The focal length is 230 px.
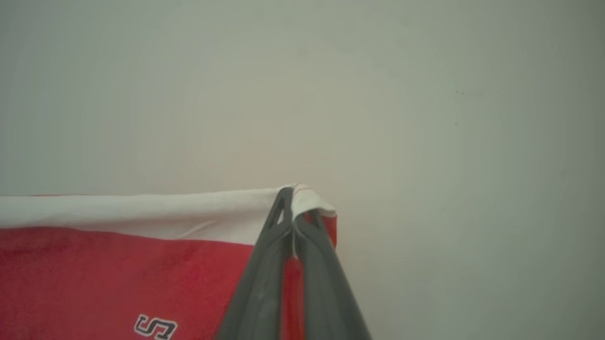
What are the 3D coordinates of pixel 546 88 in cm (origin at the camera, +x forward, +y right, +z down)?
(20.2, 22.5, -9.3)

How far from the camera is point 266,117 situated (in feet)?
0.827

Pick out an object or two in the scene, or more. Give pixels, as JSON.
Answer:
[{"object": "garment", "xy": [118, 264]}]

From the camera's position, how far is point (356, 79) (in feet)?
0.766

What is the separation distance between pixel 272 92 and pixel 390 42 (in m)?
0.128

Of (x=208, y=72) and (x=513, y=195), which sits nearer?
(x=513, y=195)

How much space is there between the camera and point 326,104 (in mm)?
240

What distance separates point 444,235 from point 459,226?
0.018m

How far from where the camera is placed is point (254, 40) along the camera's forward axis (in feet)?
0.787

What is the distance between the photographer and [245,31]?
24.0cm

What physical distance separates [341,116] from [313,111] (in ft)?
0.096

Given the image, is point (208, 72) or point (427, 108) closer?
point (427, 108)

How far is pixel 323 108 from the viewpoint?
0.241m

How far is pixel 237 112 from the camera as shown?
25.7 centimetres

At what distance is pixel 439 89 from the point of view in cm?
22.3

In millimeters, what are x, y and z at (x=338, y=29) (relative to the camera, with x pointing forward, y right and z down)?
(229, 34, -162)

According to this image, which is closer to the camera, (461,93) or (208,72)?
(461,93)

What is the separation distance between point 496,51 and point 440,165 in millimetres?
120
